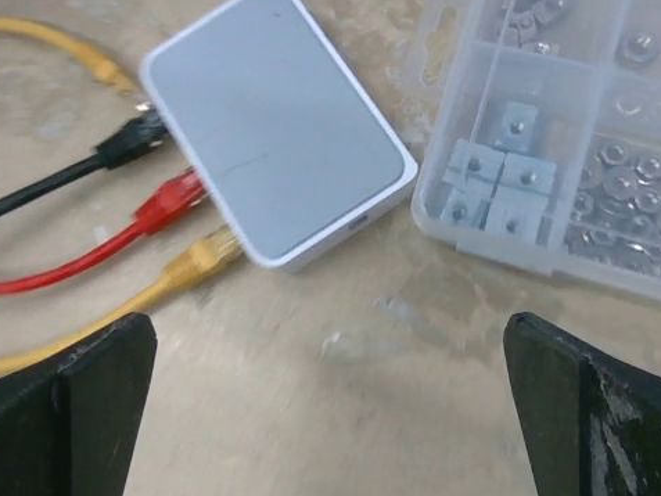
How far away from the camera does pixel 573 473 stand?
0.106 metres

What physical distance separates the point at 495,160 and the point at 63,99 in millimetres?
189

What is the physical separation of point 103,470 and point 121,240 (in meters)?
0.141

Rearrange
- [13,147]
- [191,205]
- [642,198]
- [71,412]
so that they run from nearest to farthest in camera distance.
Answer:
1. [71,412]
2. [642,198]
3. [191,205]
4. [13,147]

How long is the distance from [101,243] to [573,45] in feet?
0.643

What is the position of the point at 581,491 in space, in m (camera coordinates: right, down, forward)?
(0.043, 0.042, 0.102)

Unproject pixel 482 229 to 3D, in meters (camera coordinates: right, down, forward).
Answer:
(0.049, -0.006, 0.194)

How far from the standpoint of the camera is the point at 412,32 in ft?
0.831

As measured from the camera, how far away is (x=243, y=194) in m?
0.225

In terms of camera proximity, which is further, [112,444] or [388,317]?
[388,317]

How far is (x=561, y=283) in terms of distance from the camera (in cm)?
22.6

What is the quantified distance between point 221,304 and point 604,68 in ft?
0.536

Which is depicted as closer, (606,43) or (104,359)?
(104,359)

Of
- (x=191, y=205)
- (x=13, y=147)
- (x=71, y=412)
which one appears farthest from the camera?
(x=13, y=147)

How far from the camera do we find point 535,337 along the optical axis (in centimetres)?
13.1

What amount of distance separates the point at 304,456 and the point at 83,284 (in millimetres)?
115

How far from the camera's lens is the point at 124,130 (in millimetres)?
244

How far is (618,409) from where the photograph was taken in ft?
0.302

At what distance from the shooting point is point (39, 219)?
0.258 metres

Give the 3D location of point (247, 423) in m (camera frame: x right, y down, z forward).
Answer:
(-0.032, 0.068, 0.231)

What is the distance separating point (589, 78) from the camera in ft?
0.659

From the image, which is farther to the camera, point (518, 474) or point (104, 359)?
point (518, 474)

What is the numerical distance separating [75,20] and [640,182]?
24.5 centimetres
